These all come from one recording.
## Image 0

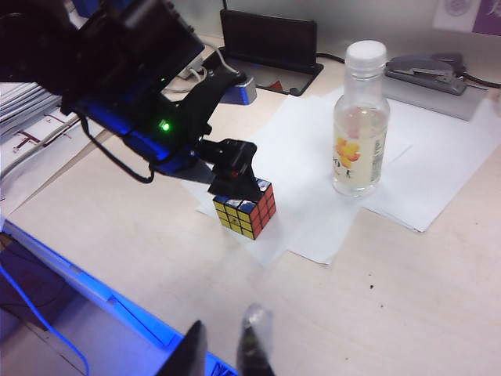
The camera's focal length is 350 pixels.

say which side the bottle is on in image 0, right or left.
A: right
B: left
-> A
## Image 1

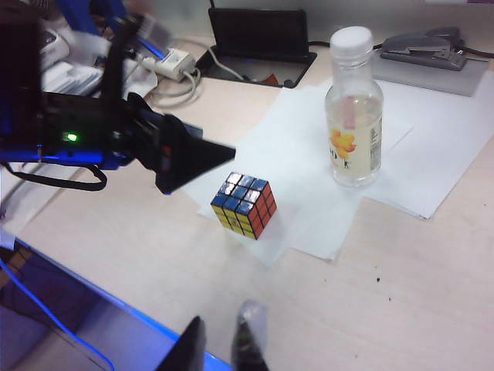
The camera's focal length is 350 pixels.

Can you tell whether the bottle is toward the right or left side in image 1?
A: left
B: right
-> B
